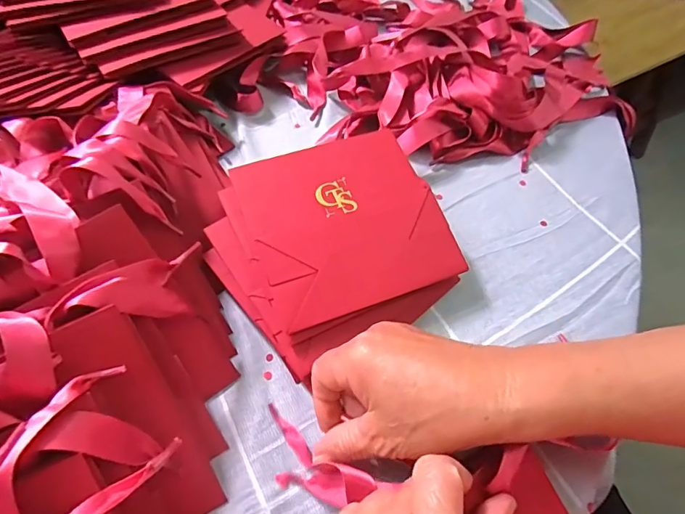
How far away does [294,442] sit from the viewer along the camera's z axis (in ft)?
0.914

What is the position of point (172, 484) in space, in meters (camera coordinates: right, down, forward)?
(-0.098, 0.130, 0.252)

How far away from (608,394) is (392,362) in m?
0.104

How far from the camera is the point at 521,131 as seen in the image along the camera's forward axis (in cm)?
41.3

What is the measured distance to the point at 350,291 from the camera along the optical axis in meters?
0.303

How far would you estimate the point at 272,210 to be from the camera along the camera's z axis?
0.320 m

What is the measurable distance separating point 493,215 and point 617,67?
944 mm

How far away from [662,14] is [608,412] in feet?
4.340

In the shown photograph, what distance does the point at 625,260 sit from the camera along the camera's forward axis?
35.0 centimetres

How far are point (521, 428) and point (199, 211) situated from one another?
0.280 m

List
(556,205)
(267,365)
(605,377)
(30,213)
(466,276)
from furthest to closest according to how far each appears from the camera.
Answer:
(556,205)
(466,276)
(267,365)
(30,213)
(605,377)

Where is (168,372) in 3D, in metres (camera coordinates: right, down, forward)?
(-0.104, 0.069, 0.263)

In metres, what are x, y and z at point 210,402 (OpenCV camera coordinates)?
(-0.090, 0.099, 0.300)

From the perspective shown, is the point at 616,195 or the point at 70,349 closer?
the point at 70,349

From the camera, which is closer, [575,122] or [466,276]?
[466,276]

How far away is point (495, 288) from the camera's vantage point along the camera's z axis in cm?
34.1

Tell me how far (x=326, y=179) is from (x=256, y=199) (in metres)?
0.058

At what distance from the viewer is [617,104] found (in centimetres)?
44.3

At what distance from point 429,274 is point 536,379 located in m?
0.115

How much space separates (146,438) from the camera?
0.240 meters

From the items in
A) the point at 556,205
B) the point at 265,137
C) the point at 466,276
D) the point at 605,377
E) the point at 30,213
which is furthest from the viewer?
the point at 265,137

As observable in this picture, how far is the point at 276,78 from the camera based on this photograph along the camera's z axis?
49.8 centimetres

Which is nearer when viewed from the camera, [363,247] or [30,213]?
[30,213]
